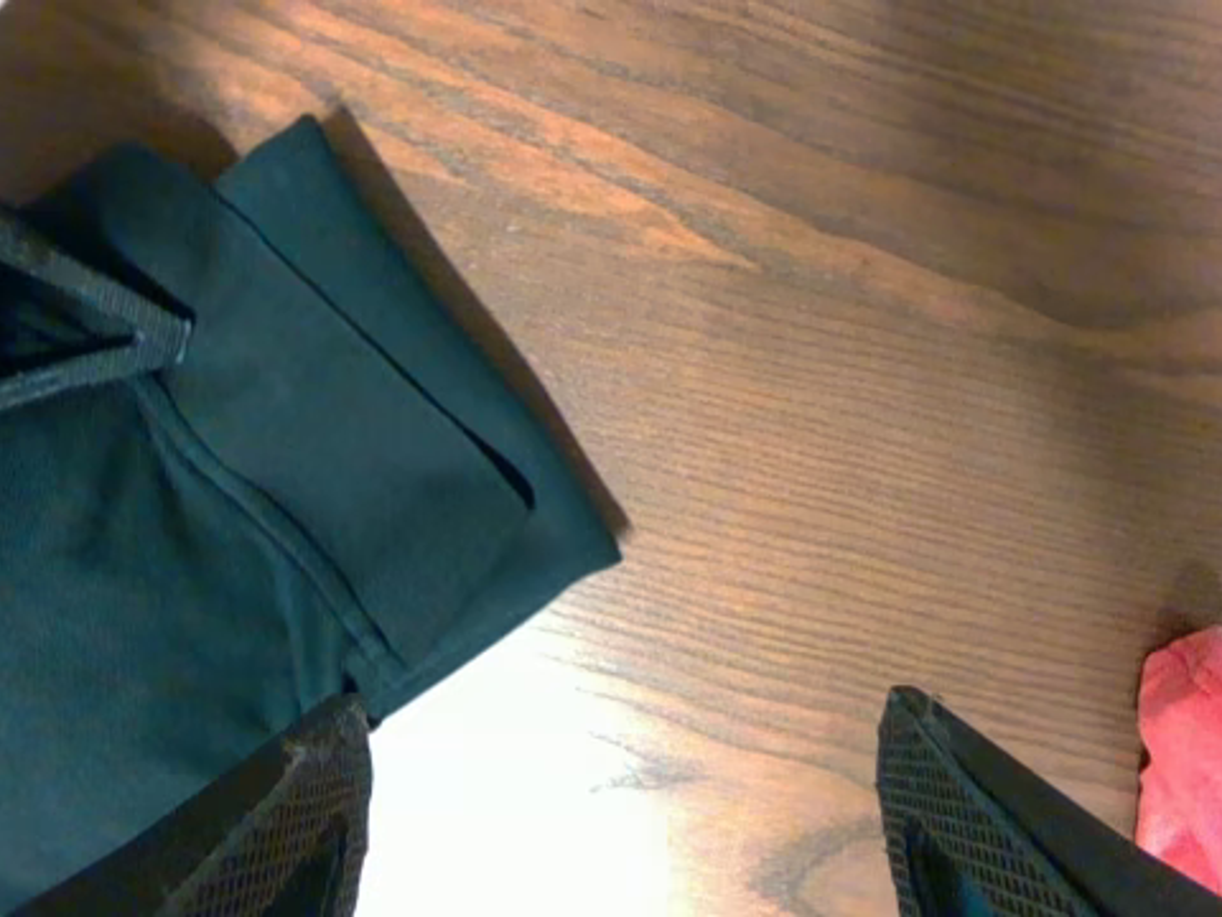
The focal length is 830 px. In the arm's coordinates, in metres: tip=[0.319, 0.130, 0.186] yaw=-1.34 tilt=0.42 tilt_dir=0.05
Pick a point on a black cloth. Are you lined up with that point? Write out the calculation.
Black cloth: at (204, 546)
Spot straight below the gripper: (576, 547)
Gap right in the image ≈ -0.124 m
Gap up in the image ≈ 0.000 m
Image right, in the arm's axes = (cos(yaw), sin(yaw)) = (cos(-1.34), sin(-1.34)) = (0.229, -0.973)
Image up, in the arm's axes = (-sin(yaw), cos(yaw)) = (0.973, 0.229)
Move = gap right · image right + gap up · image up = -0.124 · (0.229, -0.973) + 0.000 · (0.973, 0.229) = (-0.028, 0.121) m
New position = tip + move = (0.319, 0.130) + (-0.028, 0.121) = (0.291, 0.251) m
Distance to move = √((-0.028)² + 0.121²) = 0.124 m
Lined up (within 0.02 m)? 0.124 ≥ 0.02, so no
